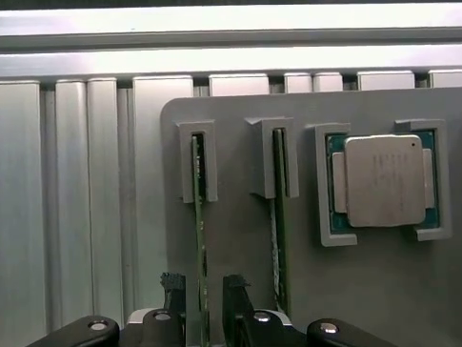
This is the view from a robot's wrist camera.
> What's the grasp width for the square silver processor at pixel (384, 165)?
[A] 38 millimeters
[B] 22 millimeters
[A]
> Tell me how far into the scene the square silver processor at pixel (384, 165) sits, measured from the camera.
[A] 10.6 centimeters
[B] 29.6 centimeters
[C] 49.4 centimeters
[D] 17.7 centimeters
[D]
